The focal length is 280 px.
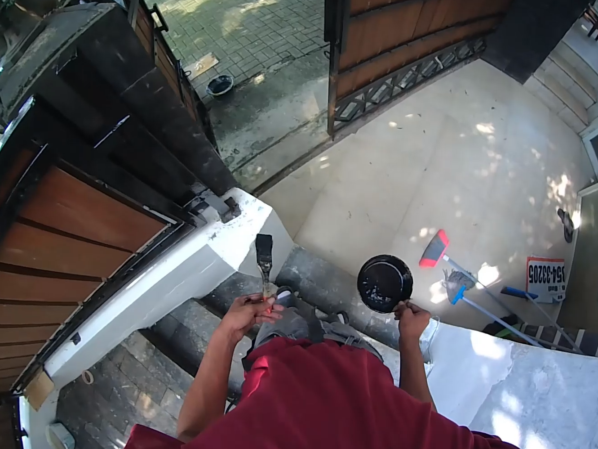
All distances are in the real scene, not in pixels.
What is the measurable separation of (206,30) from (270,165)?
2348 millimetres

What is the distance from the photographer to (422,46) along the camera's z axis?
5.145 feet

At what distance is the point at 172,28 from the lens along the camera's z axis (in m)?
2.88

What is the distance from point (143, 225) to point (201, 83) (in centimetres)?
239.6

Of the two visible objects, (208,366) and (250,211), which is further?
(250,211)

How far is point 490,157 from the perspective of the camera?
73.52 inches

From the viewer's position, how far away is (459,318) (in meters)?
1.55

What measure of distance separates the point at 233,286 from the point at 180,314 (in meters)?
0.34

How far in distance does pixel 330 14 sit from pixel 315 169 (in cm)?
112.2

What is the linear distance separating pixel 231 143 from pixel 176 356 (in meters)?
1.66

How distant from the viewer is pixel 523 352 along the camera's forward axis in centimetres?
68.3

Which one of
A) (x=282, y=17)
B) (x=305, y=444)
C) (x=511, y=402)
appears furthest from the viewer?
(x=282, y=17)

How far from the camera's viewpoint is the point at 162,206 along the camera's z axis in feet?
2.21

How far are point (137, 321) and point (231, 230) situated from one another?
0.73 meters

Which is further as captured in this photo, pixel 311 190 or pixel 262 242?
pixel 311 190

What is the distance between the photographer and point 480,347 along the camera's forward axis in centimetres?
95.9

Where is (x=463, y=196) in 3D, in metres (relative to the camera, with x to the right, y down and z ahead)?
(1.240, -0.210, 1.820)

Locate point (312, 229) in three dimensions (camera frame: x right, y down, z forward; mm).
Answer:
(91, 34, 1849)

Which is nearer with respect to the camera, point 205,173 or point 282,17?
point 205,173

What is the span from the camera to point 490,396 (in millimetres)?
728

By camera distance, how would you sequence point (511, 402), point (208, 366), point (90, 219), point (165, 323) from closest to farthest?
1. point (208, 366)
2. point (90, 219)
3. point (511, 402)
4. point (165, 323)

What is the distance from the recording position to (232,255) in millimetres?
901

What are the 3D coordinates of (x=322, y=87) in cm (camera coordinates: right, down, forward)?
(19.9, -121.7, 224.7)
